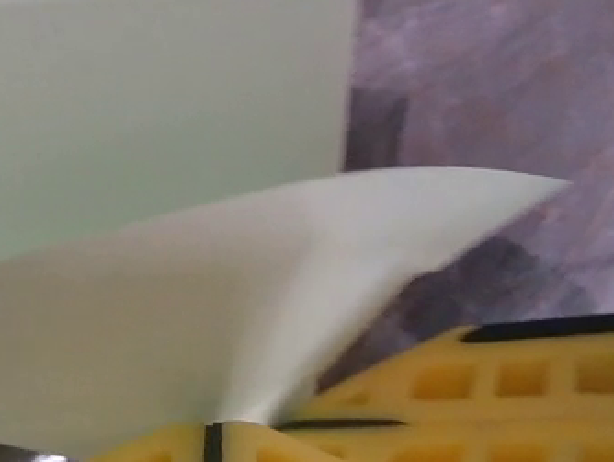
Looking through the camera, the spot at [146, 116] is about 8.0 centimeters away.
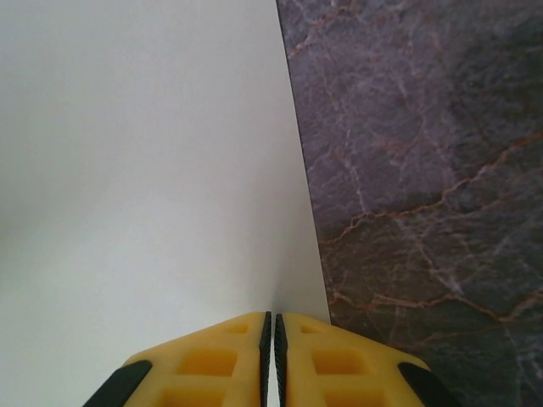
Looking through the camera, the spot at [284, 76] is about 7.4 centimeters away.
